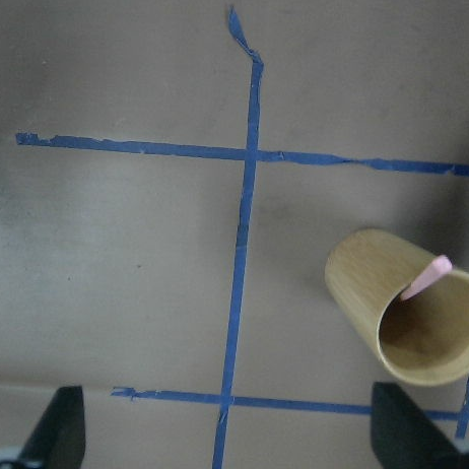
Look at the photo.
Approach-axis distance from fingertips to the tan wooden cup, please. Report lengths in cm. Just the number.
19.6
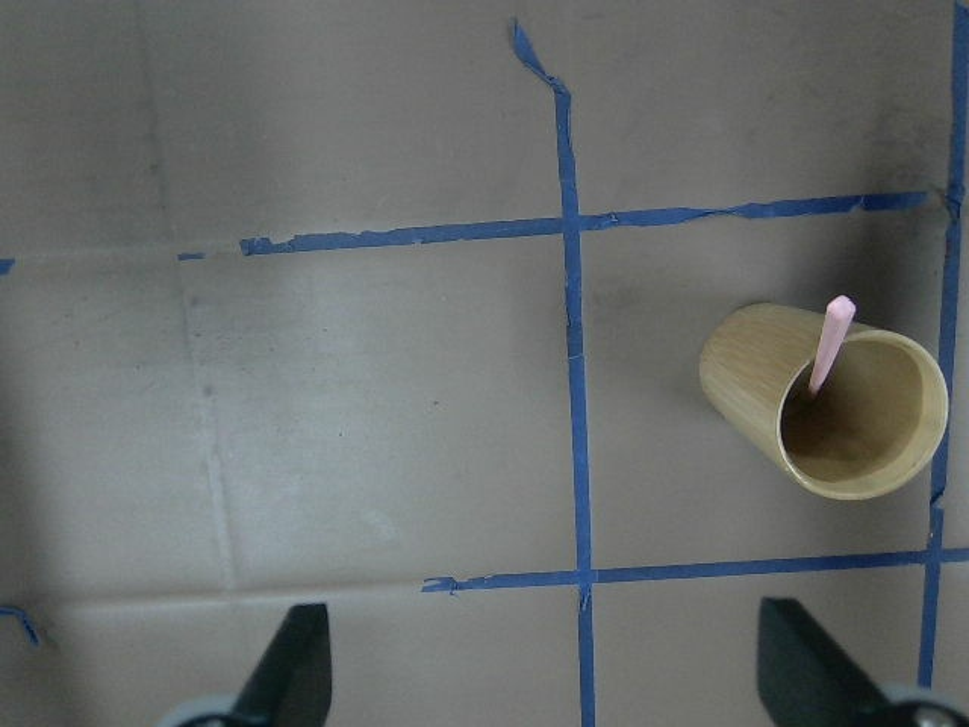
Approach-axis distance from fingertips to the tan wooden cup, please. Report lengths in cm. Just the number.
21.7
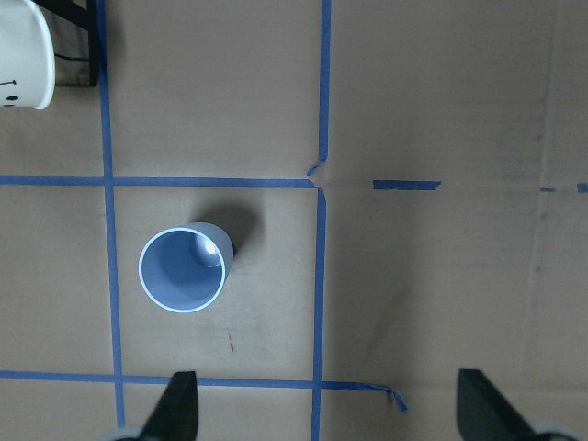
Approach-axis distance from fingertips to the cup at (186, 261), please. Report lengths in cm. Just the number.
32.0
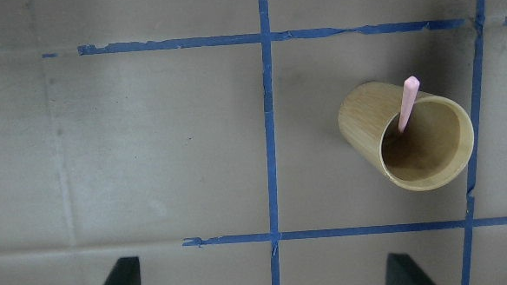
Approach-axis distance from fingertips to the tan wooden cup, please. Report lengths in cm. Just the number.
23.1
